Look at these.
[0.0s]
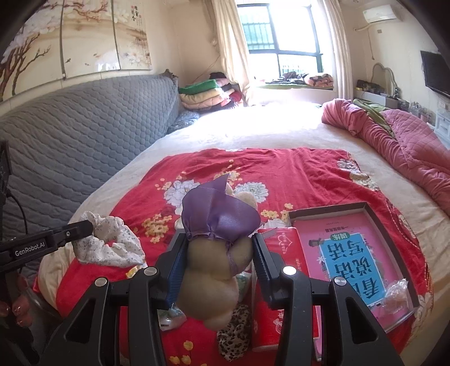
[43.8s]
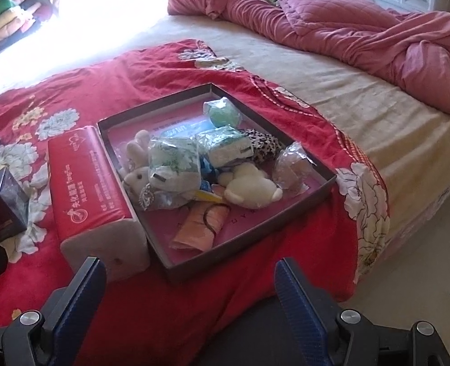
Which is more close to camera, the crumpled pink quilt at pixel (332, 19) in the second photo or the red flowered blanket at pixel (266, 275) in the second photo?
The nearer one is the red flowered blanket.

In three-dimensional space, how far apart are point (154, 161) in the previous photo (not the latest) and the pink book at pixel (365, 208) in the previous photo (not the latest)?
My estimate is 88 cm.

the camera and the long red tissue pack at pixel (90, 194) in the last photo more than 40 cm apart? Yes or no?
No

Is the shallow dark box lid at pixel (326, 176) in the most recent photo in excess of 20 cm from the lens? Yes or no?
Yes

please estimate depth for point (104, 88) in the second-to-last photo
I'd estimate 73 cm.

